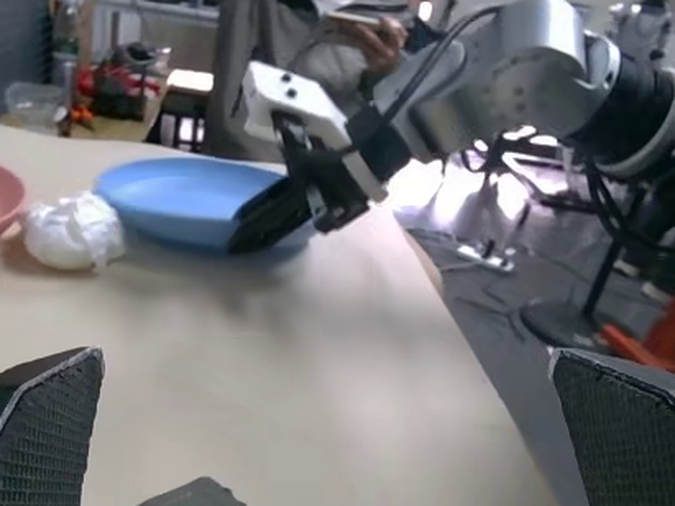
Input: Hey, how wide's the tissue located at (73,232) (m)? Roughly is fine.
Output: The width of the tissue located at (73,232) is 0.06 m.
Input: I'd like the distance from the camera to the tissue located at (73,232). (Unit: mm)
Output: From the viewpoint of this photo, the tissue located at (73,232) is 409 mm away.
